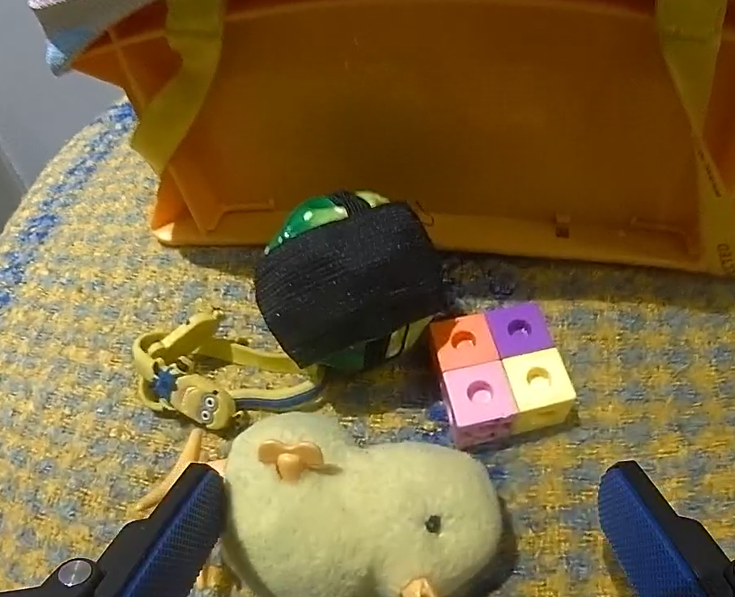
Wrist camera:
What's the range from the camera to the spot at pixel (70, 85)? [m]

0.463

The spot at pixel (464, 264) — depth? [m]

0.202

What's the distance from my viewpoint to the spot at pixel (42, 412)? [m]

0.184

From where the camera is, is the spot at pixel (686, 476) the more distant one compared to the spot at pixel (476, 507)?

Yes

